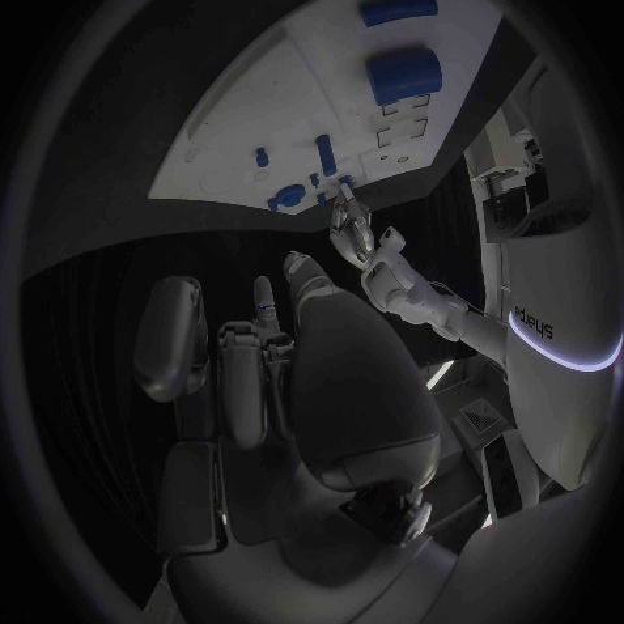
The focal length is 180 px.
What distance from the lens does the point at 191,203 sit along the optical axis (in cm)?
22.5

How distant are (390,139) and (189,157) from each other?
0.245m

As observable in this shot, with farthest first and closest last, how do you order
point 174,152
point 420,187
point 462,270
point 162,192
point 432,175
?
point 462,270, point 420,187, point 432,175, point 162,192, point 174,152

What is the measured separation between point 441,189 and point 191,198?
1594 millimetres

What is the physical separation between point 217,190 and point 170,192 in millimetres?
73

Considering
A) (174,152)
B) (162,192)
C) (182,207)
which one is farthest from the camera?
(182,207)

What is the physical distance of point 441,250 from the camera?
3.681 feet

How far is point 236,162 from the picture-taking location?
0.591 ft

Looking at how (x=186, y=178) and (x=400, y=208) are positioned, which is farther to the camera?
(x=400, y=208)

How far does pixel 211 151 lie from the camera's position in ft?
0.463

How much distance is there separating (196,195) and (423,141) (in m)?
0.369

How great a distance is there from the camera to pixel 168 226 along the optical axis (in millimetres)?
248

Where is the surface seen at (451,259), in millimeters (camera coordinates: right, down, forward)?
(1105, -328, 1104)

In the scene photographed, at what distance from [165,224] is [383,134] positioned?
0.365m

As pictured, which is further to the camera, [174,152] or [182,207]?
[182,207]

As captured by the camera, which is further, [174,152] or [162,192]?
[162,192]

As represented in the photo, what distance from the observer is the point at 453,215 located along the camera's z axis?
3.437 ft

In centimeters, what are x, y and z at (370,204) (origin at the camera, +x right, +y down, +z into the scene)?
(22.7, -32.9, 60.4)

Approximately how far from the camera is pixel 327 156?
0.169 meters

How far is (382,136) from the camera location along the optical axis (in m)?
0.167

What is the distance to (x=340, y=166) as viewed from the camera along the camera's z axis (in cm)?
26.2

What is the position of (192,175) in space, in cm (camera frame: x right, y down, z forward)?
(-14.9, -13.7, 16.4)

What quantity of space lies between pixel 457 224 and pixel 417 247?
1.355 feet
